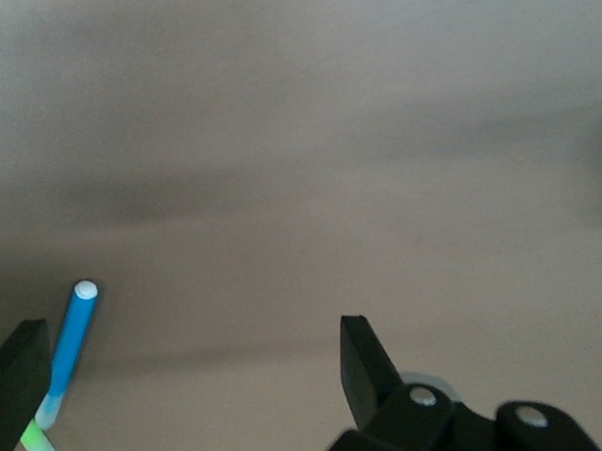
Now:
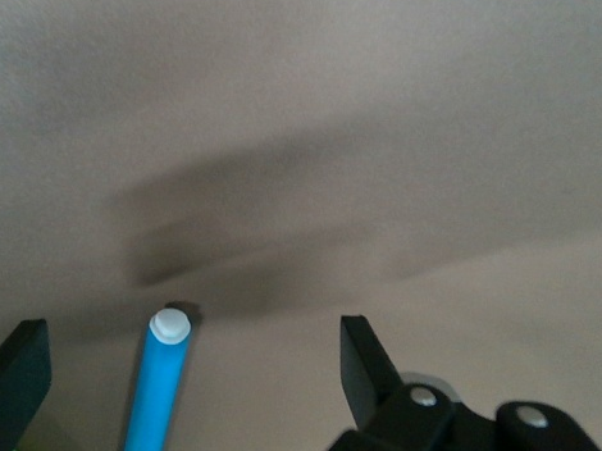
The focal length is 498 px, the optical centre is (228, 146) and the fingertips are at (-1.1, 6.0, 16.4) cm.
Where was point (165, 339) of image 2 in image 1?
[82, 296]
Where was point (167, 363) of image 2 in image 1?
[81, 309]
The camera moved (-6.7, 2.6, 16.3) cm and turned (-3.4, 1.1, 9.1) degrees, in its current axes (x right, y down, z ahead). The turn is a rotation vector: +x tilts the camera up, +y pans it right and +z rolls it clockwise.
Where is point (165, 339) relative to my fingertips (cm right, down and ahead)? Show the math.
In image 1: (82, 296)
Lens distortion: small
Corrected for the turn = (82, 296) rotated by (3.4, -1.1, -9.1) degrees = (97, 287)
Shift in x = 97 - 165 = -68 px
Pixels from centre = 97 - 228 = -131 px
Depth = (focal length * move right - pixels from centre * move ahead) / shift = (498 * (-6.7) - (-131) * 16.3) / (-68) = (-3336.6 - (-2135.3)) / (-68) = -1201.3 / (-68) = 17.7 cm
Right of the camera = (x - centre x) * depth / focal length = (165 - 228) * 17.7 / 498 = -2.2 cm
Down from the camera = (y - centre y) * depth / focal length = (339 - 146) * 17.7 / 498 = 6.9 cm
From the fingertips = (right, down, depth) - fingertips = (-2.2, 6.9, 17.7) - (-1.1, 6.0, 16.4) = (-1.1, 0.9, 1.3) cm
Between the fingers? maybe
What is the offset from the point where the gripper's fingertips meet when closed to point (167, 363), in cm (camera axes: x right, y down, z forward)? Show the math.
In image 1: (81, 309)
Lens distortion: small
Corrected for the turn = (81, 309) rotated by (3.4, -1.1, -9.1) degrees = (98, 299)
Shift in x = 98 - 167 = -69 px
Pixels from centre = 98 - 228 = -130 px
Depth = (focal length * move right - pixels from centre * move ahead) / shift = (498 * (-6.7) - (-130) * 16.3) / (-69) = (-3336.6 - (-2119)) / (-69) = -1217.6 / (-69) = 17.6 cm
Right of the camera = (x - centre x) * depth / focal length = (167 - 228) * 17.6 / 498 = -2.2 cm
Down from the camera = (y - centre y) * depth / focal length = (363 - 146) * 17.6 / 498 = 7.7 cm
From the fingertips = (right, down, depth) - fingertips = (-2.2, 7.7, 17.6) - (-1.1, 6.0, 16.4) = (-1.1, 1.7, 1.2) cm
Between the fingers? no
